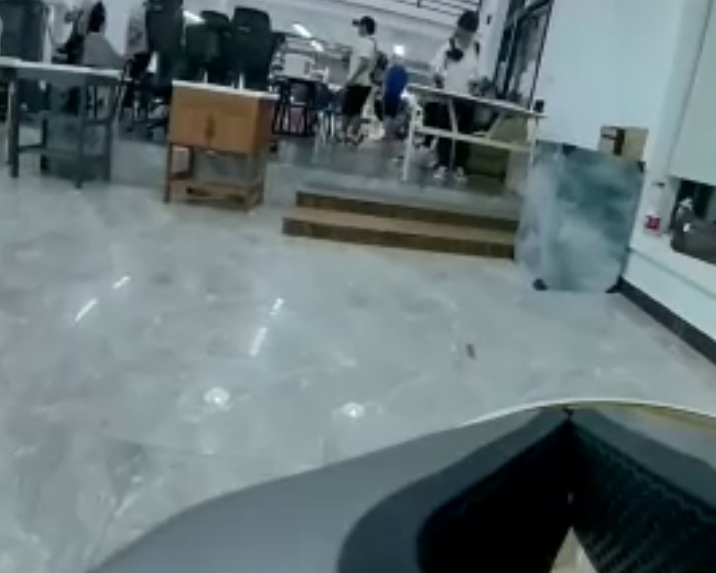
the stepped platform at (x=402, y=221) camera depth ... 103.8 inches
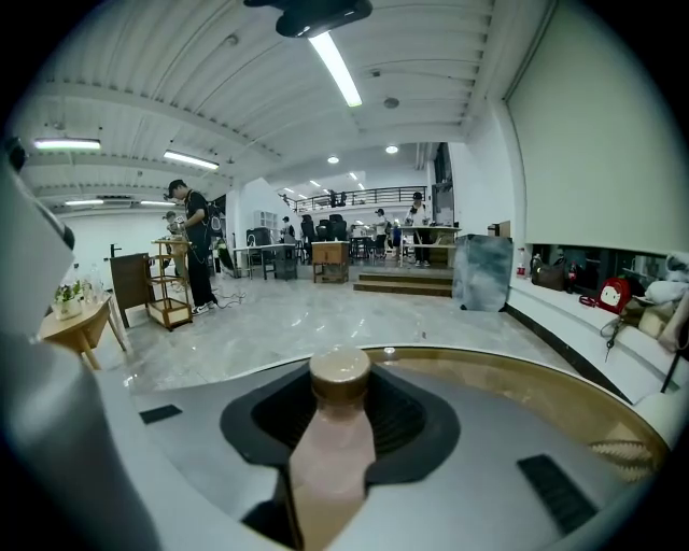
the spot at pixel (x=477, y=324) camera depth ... 44.9 inches
